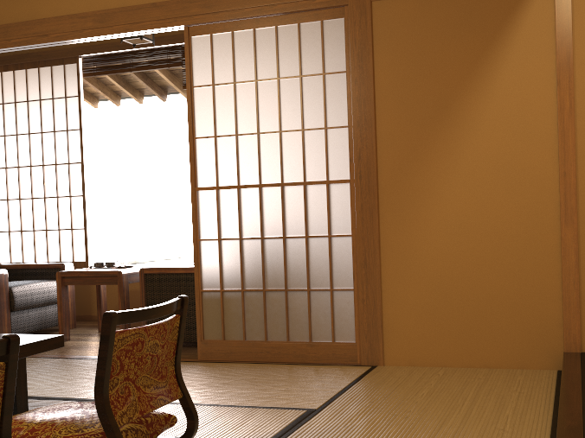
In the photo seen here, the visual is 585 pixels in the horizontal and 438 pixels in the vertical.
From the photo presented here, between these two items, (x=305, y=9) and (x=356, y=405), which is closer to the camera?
(x=356, y=405)

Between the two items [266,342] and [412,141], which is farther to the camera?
[266,342]

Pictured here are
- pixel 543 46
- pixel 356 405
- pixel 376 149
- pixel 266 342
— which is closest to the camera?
pixel 356 405

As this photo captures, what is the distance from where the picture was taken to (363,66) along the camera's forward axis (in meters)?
4.08

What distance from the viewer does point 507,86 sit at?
384 cm

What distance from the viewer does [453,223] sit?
12.9ft

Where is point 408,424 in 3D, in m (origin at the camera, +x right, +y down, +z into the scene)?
(0.44, 0.79, 2.89)

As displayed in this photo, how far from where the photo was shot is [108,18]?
462 centimetres

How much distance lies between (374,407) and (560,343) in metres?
1.15

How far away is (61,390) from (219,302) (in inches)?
117

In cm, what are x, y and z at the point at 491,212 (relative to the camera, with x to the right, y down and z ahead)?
(101, -3, 387)

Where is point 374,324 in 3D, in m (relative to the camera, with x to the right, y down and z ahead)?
(0.44, 0.57, 4.08)

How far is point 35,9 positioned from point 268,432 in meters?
3.22

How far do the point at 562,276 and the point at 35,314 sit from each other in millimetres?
3836

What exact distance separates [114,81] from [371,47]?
179 inches

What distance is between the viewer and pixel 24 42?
191 inches

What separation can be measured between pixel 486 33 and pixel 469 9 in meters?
0.15

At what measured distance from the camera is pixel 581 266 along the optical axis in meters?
3.72

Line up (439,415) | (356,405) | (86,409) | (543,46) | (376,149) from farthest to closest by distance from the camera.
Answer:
(376,149) > (543,46) > (356,405) > (439,415) > (86,409)

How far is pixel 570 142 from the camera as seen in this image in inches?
147

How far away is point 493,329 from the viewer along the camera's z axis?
3869mm

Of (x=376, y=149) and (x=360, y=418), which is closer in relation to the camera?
(x=360, y=418)

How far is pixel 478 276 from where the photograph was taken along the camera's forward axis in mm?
3894
